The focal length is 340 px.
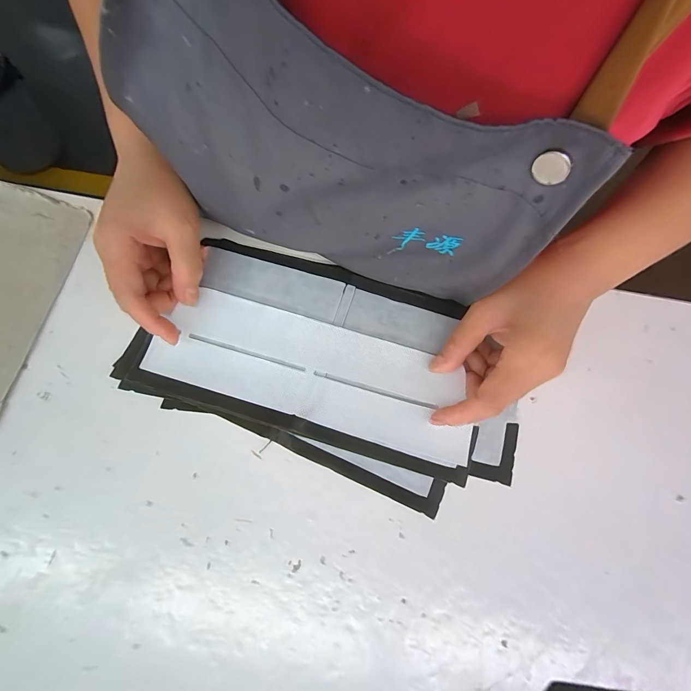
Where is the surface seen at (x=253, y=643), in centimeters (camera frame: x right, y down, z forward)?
(-5.3, 17.4, 20.1)

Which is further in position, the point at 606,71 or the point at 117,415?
the point at 117,415

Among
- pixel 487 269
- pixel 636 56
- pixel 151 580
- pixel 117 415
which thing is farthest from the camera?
pixel 117 415

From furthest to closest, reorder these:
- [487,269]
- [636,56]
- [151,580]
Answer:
[151,580] → [487,269] → [636,56]

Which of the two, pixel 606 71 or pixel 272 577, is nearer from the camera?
pixel 606 71

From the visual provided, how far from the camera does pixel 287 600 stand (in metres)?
0.209

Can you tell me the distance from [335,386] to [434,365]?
0.070 m

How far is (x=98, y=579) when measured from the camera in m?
0.211

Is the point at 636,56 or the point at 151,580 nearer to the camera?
the point at 636,56

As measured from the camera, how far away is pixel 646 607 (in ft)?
0.694

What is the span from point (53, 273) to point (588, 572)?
43.8 centimetres

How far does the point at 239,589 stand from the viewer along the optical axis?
0.210m

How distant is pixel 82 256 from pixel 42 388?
105 mm

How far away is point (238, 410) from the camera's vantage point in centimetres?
23.5

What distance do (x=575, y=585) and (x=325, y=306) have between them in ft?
0.811

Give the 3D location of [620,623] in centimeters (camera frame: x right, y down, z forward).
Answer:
(17.1, 17.3, 21.0)

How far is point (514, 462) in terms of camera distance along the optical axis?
235 millimetres

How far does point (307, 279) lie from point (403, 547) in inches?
7.81

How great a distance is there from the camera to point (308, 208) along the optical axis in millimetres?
180

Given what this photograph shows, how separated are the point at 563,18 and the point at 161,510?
312 mm

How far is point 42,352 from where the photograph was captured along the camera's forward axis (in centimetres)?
25.0

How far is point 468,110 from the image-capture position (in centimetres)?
13.7

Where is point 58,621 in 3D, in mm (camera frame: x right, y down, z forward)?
(-167, 161, 203)
